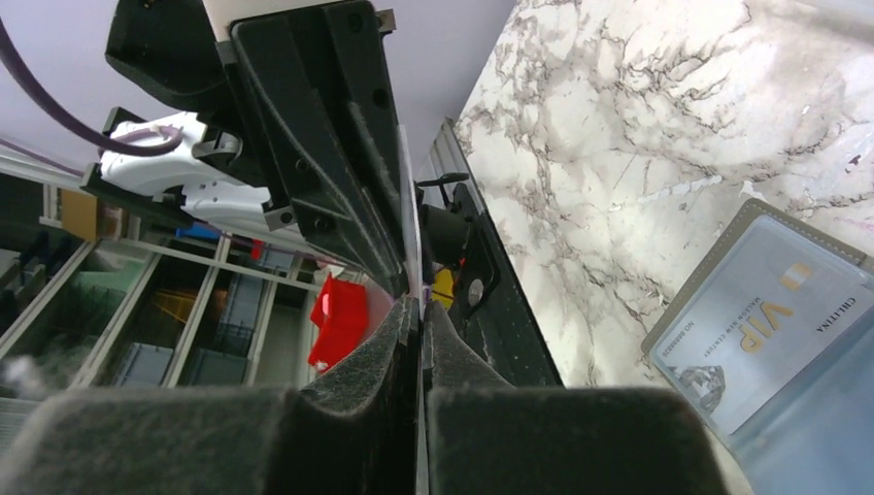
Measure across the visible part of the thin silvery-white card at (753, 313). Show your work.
Actual span ≈ 5.7 cm
Opposite edges: (713, 272), (806, 366)
Apparent span = √((806 - 713)² + (366 - 272)²) = 132 px
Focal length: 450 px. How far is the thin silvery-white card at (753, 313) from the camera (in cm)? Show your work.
Distance = focal length · actual span / apparent span = 450 · 5.7 / 132 = 19.4 cm
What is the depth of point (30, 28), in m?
0.590
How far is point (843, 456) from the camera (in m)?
0.162
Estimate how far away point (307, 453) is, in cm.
3.9
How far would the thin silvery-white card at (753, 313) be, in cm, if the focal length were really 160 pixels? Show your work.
Distance = focal length · actual span / apparent span = 160 · 5.7 / 132 = 6.9 cm
